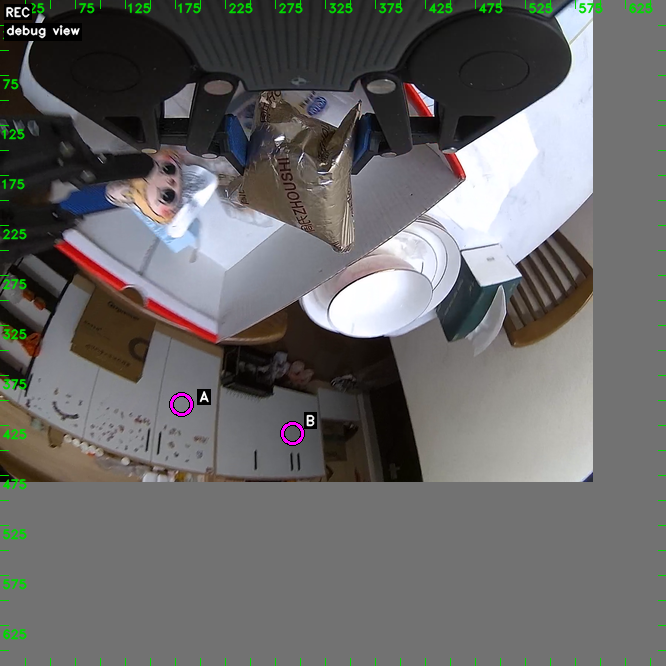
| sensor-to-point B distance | 177.5 centimeters |
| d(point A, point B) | 93.0 centimeters |
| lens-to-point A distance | 137.7 centimeters |
